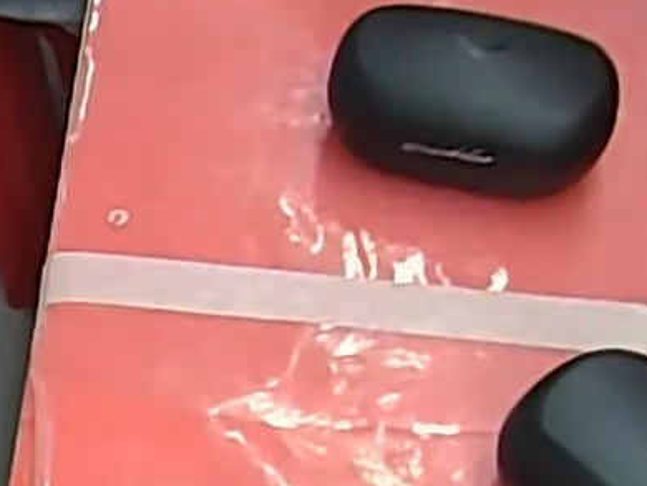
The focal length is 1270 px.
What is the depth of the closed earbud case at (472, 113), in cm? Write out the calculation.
Endpoints: (330, 71), (613, 130)
True span ≈ 9.0 cm
Span in pixels = √((613 − 330)² + (130 − 71)²) = 289 px
Distance from the camera = focal length × true span / span in pixels = 1270 × 9.0 / 289 = 39.6 cm
